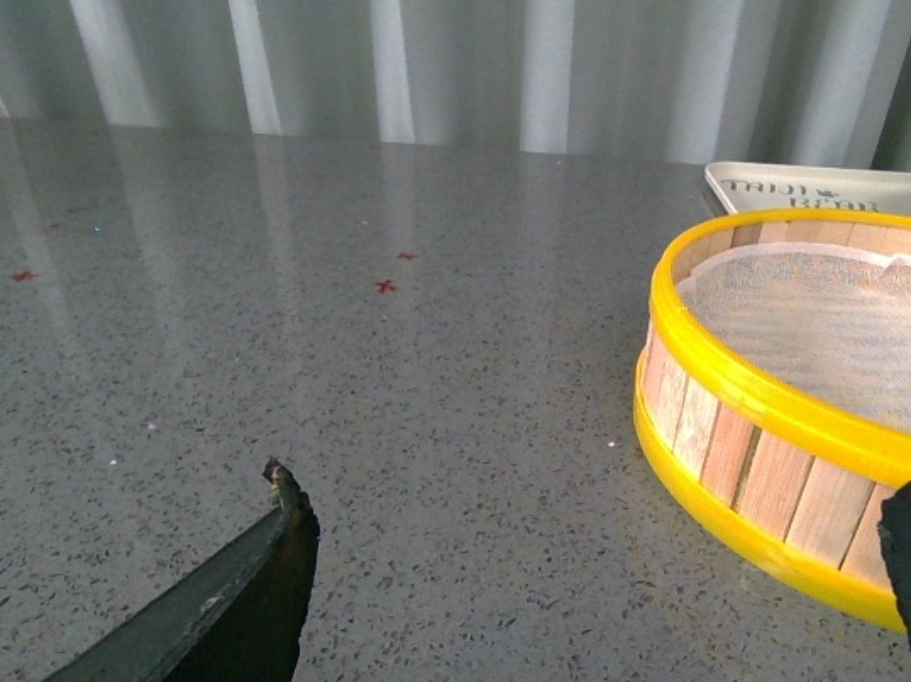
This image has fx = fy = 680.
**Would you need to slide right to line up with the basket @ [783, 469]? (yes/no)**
Yes.

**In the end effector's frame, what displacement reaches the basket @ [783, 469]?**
70 millimetres right; 67 millimetres down; 94 millimetres forward.

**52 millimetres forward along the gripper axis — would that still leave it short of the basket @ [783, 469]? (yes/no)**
Yes.

